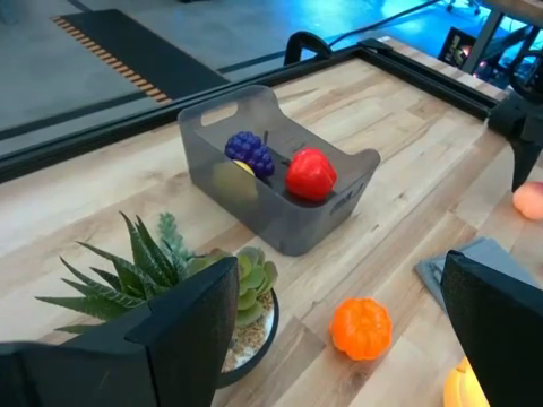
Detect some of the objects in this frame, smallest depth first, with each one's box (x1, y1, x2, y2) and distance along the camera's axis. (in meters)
1. potted succulent plant: [37, 213, 279, 387], 0.228 m
2. orange pumpkin: [330, 298, 393, 361], 0.300 m
3. gray plastic bin: [179, 86, 380, 256], 0.346 m
4. red bell pepper: [285, 148, 337, 201], 0.415 m
5. purple grapes: [225, 131, 275, 177], 0.438 m

